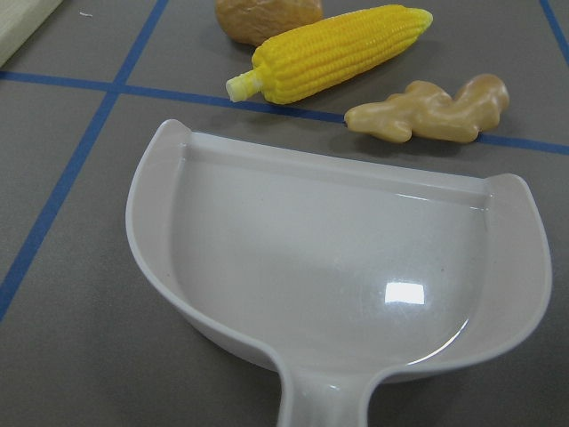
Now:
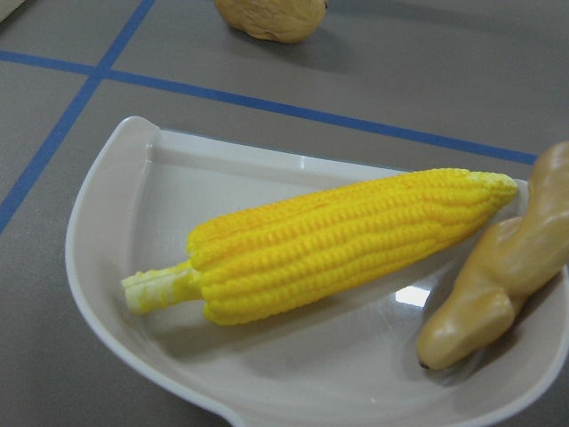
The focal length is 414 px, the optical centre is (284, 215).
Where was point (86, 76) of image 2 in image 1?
[104, 92]
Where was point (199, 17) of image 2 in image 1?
[200, 34]
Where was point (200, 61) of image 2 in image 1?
[205, 74]
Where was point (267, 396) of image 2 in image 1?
[295, 353]
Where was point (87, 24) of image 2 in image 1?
[99, 45]
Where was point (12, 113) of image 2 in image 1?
[42, 128]
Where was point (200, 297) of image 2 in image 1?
moved
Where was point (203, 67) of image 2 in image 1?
[208, 78]
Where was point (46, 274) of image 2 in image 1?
[92, 265]
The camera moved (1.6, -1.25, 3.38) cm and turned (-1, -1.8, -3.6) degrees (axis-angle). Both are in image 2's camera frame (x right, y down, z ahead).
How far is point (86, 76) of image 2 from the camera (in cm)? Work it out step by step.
Same point in image 1: (104, 92)
Lens distortion: small
Without the rotation = (104, 92) rotated by (1, 1.8, 3.6) degrees = (127, 75)
Disparity in x = 127 - 86 = 41 px
Pixels from centre = 127 - 284 = -157 px
Depth = (focal length * move right - pixels from centre * move ahead) / disparity = (414 * 1.6 - (-157) * 3.38) / 41 = (662.4 - (-530.66)) / 41 = 1193.06 / 41 = 29.1 cm
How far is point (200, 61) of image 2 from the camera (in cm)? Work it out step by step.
Same point in image 1: (205, 74)
Lens distortion: small
Without the rotation = (205, 74) rotated by (1, 1.8, 3.6) degrees = (227, 62)
Disparity in x = 227 - 200 = 27 px
Pixels from centre = 227 - 284 = -57 px
Depth = (focal length * move right - pixels from centre * move ahead) / disparity = (414 * 1.6 - (-57) * 3.38) / 27 = (662.4 - (-192.66)) / 27 = 855.06 / 27 = 31.7 cm
